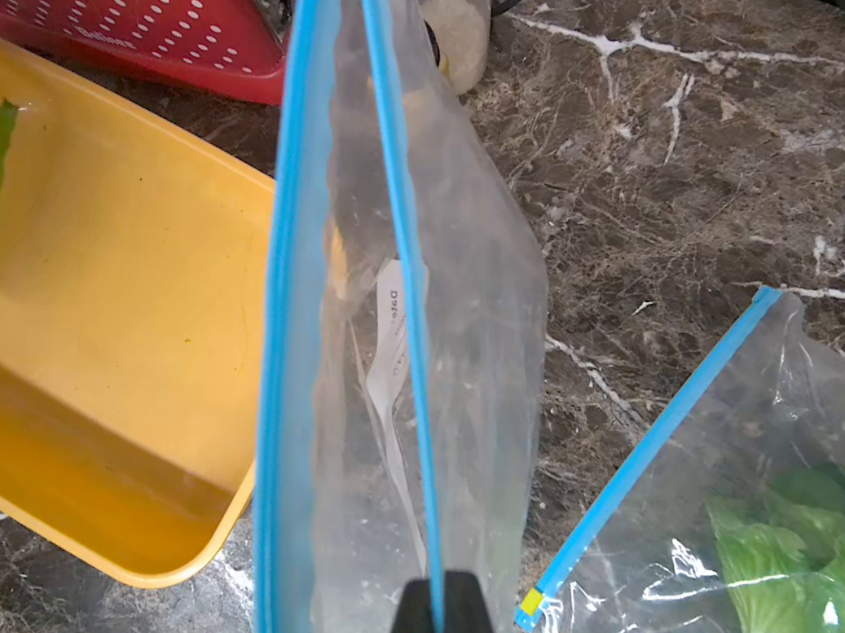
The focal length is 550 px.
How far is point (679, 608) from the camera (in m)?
0.323
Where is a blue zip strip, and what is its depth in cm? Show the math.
Position in the image: (716, 361)
Edges: (519, 627), (769, 287)
Apparent size = sqrt((769 - 519)^2 + (627 - 287)^2) = 422 px
True size ≈ 26.4 cm
Distance = focal length * true size / apparent size = 550 * 26.4 / 422 = 34.4 cm
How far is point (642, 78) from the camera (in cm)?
42.8
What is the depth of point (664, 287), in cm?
40.7
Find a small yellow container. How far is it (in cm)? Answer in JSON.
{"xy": [86, 411], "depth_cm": 41.5}
